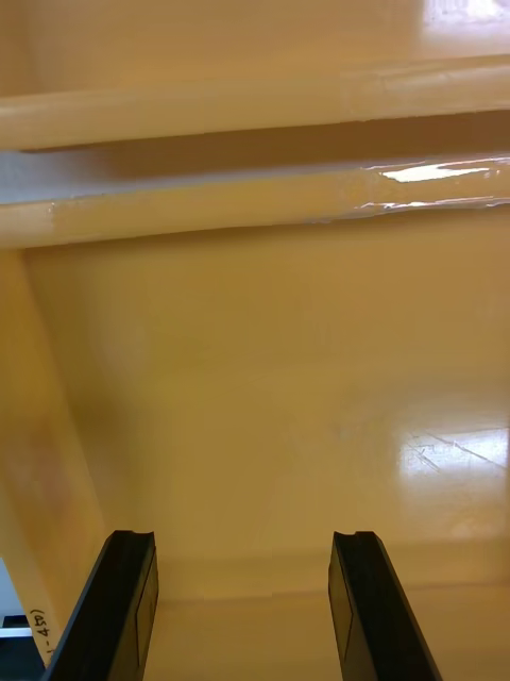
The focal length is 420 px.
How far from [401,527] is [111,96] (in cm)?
29.3

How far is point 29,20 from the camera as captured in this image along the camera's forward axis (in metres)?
0.174

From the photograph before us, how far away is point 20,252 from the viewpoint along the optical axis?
21.0cm

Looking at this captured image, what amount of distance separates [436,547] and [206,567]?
161mm

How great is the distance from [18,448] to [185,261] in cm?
12.1

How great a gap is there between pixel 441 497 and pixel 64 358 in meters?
0.250

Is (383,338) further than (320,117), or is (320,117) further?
(383,338)

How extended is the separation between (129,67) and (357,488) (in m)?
0.262

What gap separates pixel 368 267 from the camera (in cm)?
21.5

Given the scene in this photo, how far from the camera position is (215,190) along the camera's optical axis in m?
0.140

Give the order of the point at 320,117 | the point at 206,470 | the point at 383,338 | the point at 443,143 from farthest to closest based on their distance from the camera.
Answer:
the point at 206,470 → the point at 383,338 → the point at 443,143 → the point at 320,117

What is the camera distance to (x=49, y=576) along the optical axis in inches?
8.36

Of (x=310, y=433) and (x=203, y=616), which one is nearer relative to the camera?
(x=310, y=433)

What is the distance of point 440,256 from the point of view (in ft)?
0.701

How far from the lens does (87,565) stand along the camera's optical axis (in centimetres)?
25.4

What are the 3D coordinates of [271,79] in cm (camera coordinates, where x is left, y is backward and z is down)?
(-0.8, -12.5, -7.8)

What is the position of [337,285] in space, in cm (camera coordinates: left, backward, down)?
(-4.8, -21.9, -2.8)

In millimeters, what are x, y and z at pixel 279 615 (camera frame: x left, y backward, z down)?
(-24, -290, 192)

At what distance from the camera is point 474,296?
0.727 feet

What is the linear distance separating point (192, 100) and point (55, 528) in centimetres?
21.6

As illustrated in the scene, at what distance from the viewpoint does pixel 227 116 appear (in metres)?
0.129

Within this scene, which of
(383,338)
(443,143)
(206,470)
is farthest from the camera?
(206,470)
